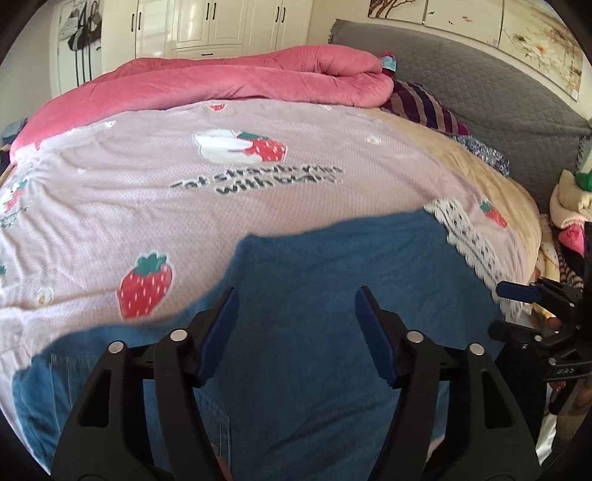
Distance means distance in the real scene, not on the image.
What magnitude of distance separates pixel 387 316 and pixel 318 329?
0.08 metres

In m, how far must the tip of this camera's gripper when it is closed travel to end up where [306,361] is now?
0.05

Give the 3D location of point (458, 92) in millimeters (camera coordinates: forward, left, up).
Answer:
(831, -912, 804)

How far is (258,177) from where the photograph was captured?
295mm

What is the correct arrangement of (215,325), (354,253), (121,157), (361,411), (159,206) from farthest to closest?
(121,157)
(159,206)
(354,253)
(361,411)
(215,325)

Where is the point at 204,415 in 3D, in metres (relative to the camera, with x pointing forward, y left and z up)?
(0.101, 0.057, -0.113)

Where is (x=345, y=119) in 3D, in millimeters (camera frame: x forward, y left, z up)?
(526, -129, 303)

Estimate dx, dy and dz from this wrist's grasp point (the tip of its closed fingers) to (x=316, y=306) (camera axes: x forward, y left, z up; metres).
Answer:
(0.038, -0.017, -0.019)

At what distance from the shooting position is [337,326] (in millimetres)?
160

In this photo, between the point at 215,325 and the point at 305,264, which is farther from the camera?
the point at 305,264

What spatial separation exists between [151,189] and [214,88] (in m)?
0.42

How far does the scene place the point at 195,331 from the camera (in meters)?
0.08

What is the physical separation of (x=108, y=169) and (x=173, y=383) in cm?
38.2

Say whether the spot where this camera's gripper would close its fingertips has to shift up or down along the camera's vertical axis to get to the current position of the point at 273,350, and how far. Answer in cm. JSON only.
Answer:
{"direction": "down", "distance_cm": 4.3}

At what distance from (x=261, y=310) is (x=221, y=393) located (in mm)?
68

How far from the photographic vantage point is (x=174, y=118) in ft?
1.34

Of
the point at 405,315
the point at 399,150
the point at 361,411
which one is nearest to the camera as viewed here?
the point at 361,411

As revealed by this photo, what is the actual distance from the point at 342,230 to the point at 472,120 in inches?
48.67

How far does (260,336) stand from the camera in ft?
0.48

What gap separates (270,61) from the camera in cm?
81.6

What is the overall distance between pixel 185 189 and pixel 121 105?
1.541ft

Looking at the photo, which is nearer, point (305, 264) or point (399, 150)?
point (305, 264)

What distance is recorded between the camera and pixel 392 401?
0.397 ft

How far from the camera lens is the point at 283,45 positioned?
2.00 metres

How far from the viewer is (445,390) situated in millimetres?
121

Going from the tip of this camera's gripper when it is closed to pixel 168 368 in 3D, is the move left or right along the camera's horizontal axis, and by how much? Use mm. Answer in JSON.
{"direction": "left", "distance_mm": 39}

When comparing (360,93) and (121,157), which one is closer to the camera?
(121,157)
